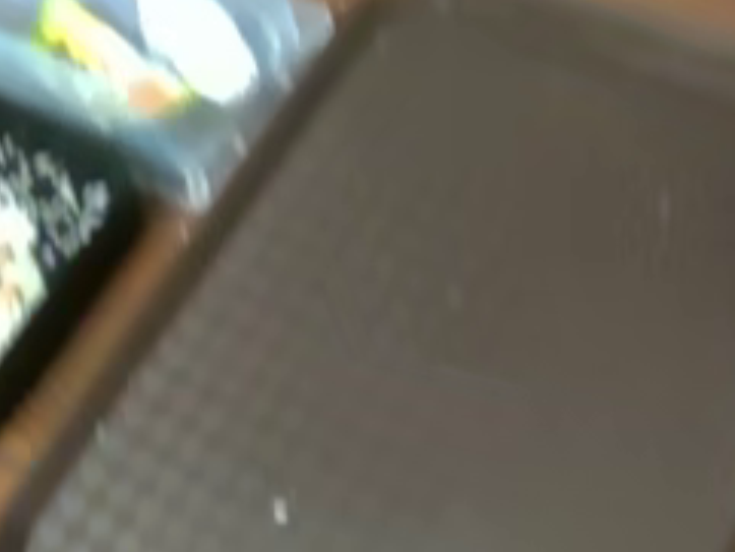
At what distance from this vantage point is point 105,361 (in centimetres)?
48.6

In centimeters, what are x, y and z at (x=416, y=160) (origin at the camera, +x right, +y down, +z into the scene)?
(2.4, -5.8, 50.6)

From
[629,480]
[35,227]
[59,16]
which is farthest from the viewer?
[59,16]

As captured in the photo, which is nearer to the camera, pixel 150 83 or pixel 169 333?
pixel 169 333

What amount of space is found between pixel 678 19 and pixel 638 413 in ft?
0.695

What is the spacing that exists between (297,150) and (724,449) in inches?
10.08

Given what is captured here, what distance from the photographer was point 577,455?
0.419 meters

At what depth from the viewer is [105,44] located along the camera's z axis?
1.849ft

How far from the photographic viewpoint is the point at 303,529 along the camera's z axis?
1.407 ft

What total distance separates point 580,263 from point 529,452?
93mm

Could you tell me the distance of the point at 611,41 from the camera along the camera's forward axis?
1.676 ft

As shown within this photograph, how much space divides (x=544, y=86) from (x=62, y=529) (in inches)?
12.61

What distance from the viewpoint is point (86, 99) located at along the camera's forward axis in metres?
0.482

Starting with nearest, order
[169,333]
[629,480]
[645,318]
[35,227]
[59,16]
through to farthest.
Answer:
[629,480]
[645,318]
[169,333]
[35,227]
[59,16]

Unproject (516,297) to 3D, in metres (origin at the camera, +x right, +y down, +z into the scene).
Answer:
(0.068, 0.010, 0.458)

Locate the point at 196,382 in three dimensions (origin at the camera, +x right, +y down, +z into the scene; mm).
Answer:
(-83, 52, 473)

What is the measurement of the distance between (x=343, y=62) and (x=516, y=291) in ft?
0.551

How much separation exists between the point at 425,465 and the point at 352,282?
100 mm

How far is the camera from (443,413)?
440mm

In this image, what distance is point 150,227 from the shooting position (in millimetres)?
522

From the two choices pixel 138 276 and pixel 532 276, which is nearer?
pixel 532 276

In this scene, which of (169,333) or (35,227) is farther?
(35,227)

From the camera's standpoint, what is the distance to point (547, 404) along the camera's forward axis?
432 millimetres
